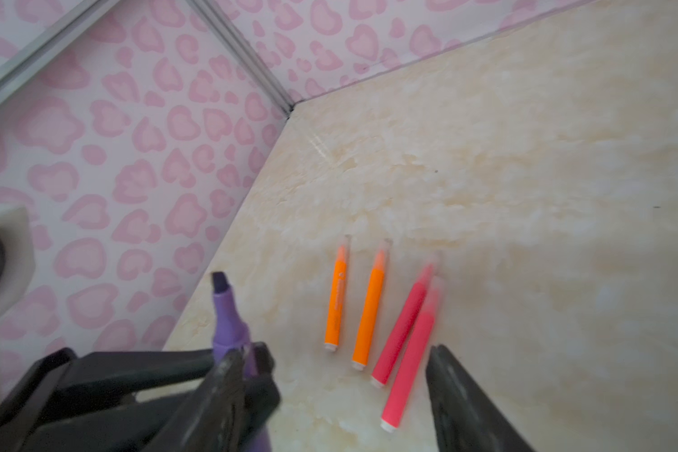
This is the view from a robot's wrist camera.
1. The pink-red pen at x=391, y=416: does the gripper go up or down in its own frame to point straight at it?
down
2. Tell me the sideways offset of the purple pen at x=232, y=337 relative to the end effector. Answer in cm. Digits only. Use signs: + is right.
-4
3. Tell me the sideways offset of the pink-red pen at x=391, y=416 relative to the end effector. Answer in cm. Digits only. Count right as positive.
+5
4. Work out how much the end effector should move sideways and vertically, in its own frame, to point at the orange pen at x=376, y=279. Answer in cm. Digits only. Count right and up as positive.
[+5, -15]
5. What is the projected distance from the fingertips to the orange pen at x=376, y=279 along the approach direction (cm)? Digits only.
20
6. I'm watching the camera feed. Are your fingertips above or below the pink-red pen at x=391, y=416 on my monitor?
Above.
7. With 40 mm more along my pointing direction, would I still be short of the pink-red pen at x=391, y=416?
Yep.
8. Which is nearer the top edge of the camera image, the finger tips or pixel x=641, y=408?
The finger tips.
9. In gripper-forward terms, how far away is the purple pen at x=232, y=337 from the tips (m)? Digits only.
0.02
